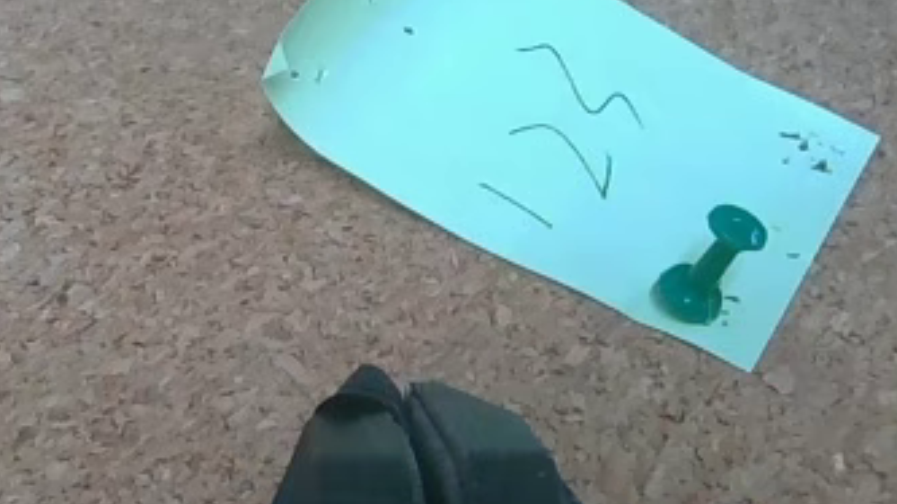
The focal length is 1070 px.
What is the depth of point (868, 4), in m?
0.172
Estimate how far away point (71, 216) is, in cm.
13.2
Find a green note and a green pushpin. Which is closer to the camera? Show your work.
Green note: at (486, 87), depth ≈ 14.7 cm
Green pushpin: at (688, 289), depth ≈ 12.4 cm
Comparison: 12.4 < 14.7
Answer: green pushpin
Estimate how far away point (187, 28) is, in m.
0.162
